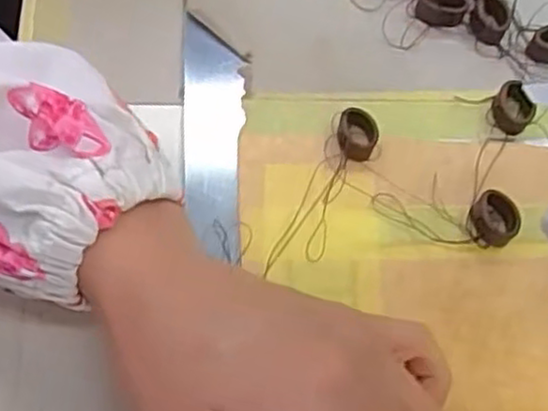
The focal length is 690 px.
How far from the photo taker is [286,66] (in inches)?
12.51

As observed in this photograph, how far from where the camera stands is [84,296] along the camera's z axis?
0.226 meters

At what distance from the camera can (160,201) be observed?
23.0cm

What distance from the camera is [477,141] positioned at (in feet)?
1.009

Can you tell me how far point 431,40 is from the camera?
33.2cm

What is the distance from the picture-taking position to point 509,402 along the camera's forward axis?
257mm

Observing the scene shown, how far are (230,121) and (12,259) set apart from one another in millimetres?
124

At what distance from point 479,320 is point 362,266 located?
47 mm

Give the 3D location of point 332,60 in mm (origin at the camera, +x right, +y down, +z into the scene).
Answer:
(25, -64, 322)

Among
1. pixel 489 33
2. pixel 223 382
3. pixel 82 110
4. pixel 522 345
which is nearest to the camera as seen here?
pixel 223 382

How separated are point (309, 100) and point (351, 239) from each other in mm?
68

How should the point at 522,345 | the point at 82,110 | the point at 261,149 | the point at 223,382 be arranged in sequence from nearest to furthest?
the point at 223,382 → the point at 82,110 → the point at 522,345 → the point at 261,149

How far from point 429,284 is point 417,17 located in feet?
0.423

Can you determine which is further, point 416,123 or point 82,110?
point 416,123

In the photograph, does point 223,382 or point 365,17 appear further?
point 365,17

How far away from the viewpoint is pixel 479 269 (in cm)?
28.1

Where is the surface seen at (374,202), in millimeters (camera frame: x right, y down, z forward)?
(40, -1, 288)

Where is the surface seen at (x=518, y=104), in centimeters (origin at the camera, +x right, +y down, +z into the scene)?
(10.3, -4.2, 31.7)

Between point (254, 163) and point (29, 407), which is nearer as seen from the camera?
point (29, 407)

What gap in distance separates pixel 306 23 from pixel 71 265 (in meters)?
0.174

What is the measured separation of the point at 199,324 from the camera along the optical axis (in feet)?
0.633

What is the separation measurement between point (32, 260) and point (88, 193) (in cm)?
2.8

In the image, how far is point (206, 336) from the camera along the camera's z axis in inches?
7.51
